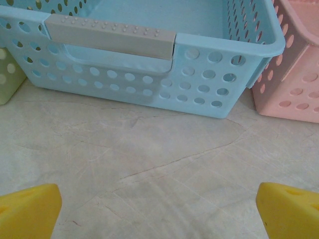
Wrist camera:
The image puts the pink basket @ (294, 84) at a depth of 0.14 m.
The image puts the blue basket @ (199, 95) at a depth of 0.16 m.
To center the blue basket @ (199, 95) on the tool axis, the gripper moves 0.03 m to the right and 0.02 m up.
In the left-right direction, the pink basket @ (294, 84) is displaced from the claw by 0.10 m to the right.
